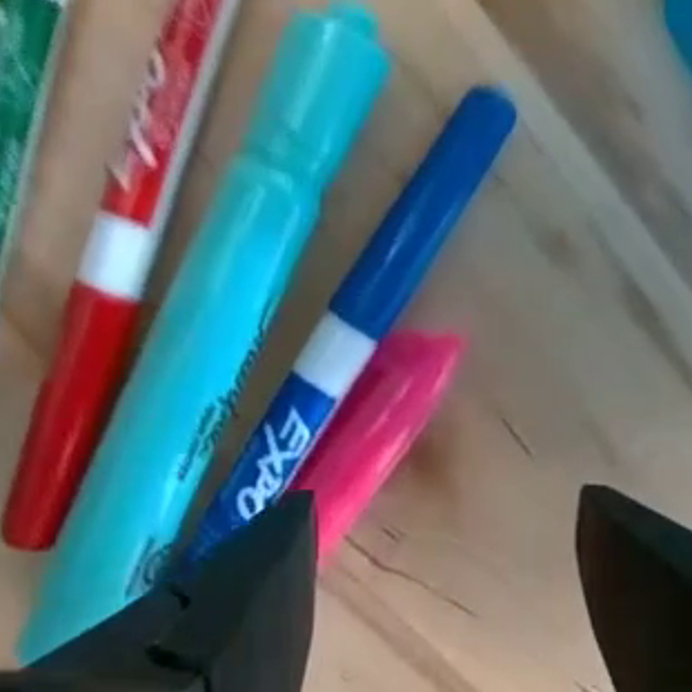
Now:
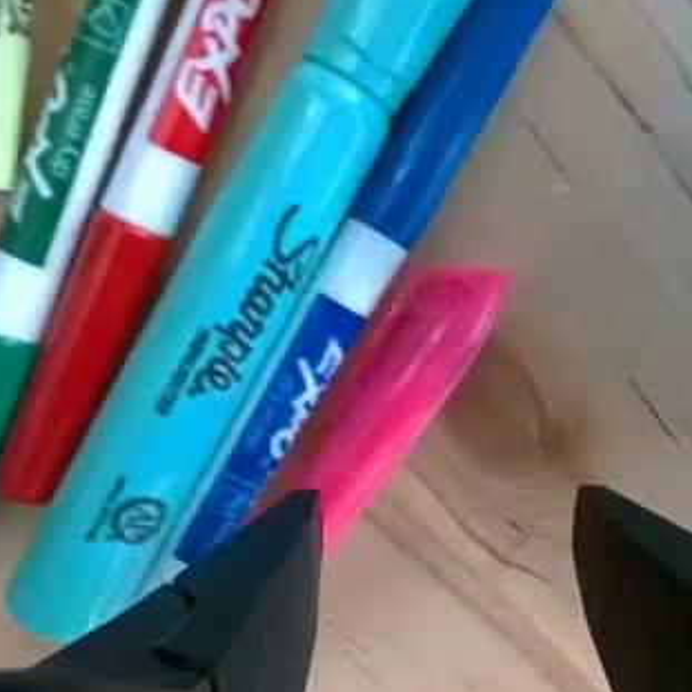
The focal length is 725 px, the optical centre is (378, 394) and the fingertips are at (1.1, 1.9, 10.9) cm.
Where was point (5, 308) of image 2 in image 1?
out of view
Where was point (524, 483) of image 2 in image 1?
[399, 496]
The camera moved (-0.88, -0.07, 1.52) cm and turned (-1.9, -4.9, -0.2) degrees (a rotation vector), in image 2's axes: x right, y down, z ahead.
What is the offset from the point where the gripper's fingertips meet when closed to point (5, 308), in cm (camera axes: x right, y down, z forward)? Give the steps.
Same point in image 1: out of view, so can't triangulate
Estimated depth ≈ 10.4 cm
Right of the camera = (x − centre x) × depth / focal length = (5 − 378) × 10.4 / 725 = -5.4 cm
Down from the camera = (y − centre y) × depth / focal length = (308 − 394) × 10.4 / 725 = -1.2 cm
Offset = (right, down, depth) − fingertips = (-5.4, -1.2, 10.4) − (1.1, 1.9, 10.9) = (-6.5, -3.1, -0.5) cm
Between the fingers? no
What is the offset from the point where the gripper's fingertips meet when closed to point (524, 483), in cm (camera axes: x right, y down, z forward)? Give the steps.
Same point in image 1: (399, 496)
Lens distortion: small
With the camera's turn undone = (399, 496) rotated by (1.9, 4.9, 0.2) degrees = (461, 472)
Shift in x = 461 − 524 = -63 px
Pixels from centre = 461 − 378 = 83 px
Depth = (focal length × move right − pixels from centre × move ahead) / shift = (725 × (-0.88) − 83 × 1.52) / (-63) = (-638 − 126.16) / (-63) = -764.16 / (-63) = 12.1 cm
Right of the camera = (x − centre x) × depth / focal length = (524 − 378) × 12.1 / 725 = 2.4 cm
Down from the camera = (y − centre y) × depth / focal length = (483 − 394) × 12.1 / 725 = 1.5 cm
Offset = (right, down, depth) − fingertips = (2.4, 1.5, 12.1) − (1.1, 1.9, 10.9) = (1.3, -0.4, 1.2) cm
Between the fingers? maybe
